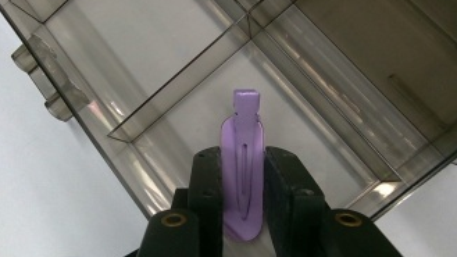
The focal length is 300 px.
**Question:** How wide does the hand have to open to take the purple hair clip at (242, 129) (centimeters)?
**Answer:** 1.2 cm, roughly.

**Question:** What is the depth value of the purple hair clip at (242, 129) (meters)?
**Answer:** 0.089 m from the camera.

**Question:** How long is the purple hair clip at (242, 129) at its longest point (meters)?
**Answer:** It comes to about 0.046 m.

